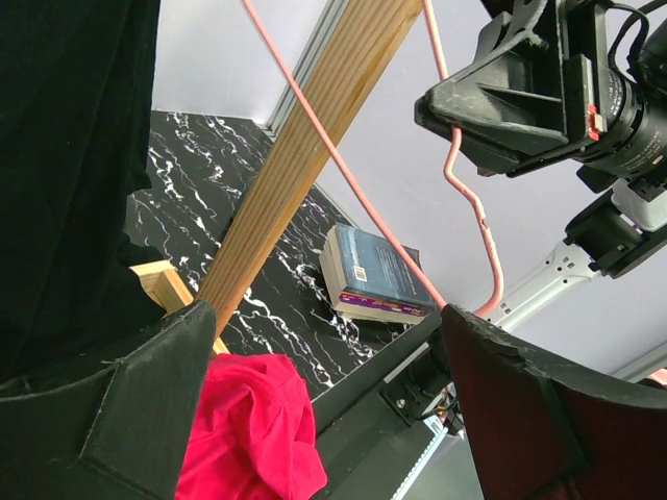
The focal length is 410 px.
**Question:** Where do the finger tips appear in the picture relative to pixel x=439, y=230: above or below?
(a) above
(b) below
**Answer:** b

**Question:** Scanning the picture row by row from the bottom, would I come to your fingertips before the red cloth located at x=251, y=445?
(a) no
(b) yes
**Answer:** a

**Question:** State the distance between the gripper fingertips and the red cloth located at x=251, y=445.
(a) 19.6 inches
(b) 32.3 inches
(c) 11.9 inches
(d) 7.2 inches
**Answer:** c

